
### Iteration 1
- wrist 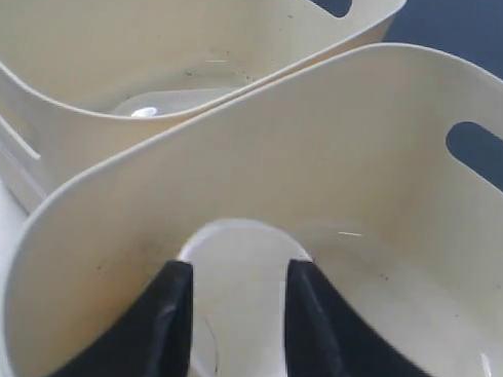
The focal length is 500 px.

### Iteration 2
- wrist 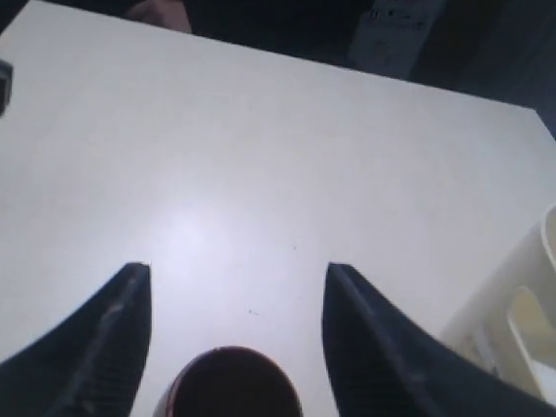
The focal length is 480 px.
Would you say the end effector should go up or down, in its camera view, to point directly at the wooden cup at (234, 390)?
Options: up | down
down

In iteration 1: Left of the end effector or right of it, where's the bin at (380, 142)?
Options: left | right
right

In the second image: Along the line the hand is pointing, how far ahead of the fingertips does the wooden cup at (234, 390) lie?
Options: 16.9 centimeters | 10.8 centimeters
10.8 centimeters

